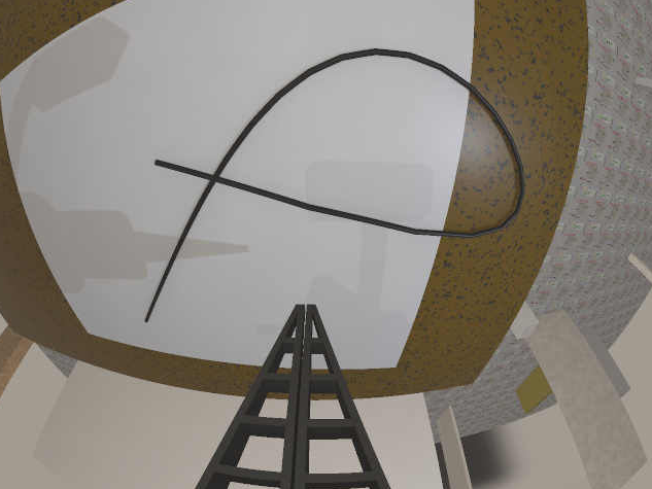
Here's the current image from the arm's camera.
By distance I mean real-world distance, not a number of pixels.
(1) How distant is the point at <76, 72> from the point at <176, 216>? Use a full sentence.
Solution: The actual distance between the point at <176, 216> and the point at <76, 72> is close to 5.6 in.
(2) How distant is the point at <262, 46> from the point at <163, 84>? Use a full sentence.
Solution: The actual distance between the point at <163, 84> and the point at <262, 46> is close to 2.5 in.
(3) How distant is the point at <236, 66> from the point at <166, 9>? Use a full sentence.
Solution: The actual distance between the point at <166, 9> and the point at <236, 66> is close to 2.5 in.
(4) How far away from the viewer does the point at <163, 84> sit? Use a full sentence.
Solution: The camera depth at the point at <163, 84> is 4.8 in.
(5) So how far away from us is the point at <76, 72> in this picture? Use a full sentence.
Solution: The picture puts the point at <76, 72> at a depth of 4.1 in.
